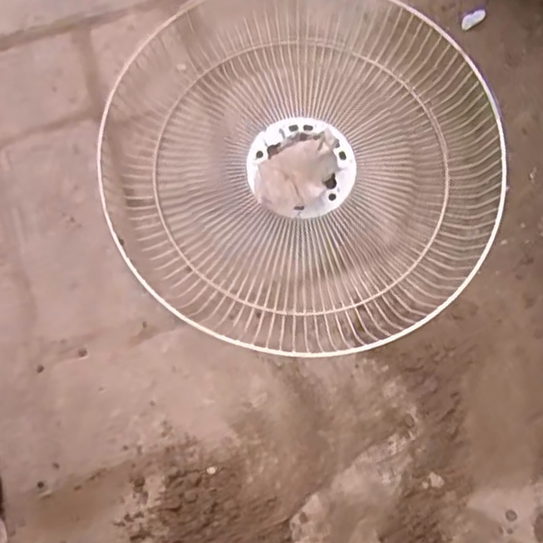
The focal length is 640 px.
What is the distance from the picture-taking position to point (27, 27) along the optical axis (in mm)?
654

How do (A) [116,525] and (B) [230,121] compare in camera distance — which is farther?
(B) [230,121]

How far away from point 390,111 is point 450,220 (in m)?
0.12

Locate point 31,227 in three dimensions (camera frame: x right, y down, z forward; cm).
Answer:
(-22.2, -4.1, 59.6)

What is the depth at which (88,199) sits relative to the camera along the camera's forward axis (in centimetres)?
59.3

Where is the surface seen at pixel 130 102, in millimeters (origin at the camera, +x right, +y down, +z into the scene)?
(-135, -163, 615)

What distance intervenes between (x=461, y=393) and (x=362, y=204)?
0.19 meters

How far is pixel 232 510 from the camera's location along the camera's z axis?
1.763 ft

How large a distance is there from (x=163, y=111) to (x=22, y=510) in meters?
0.37

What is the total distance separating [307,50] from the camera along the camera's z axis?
621 mm

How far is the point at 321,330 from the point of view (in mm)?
567

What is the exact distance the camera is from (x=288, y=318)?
56.8 centimetres

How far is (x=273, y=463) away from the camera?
554 mm

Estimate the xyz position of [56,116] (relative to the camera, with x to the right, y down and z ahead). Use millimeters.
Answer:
(-207, -149, 615)

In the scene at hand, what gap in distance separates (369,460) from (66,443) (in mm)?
256

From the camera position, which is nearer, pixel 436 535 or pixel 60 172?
pixel 436 535

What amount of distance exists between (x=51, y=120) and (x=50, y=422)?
11.04 inches

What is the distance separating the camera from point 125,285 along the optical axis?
577 mm

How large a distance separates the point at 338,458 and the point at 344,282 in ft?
0.49

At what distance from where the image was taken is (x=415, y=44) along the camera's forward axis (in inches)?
23.53
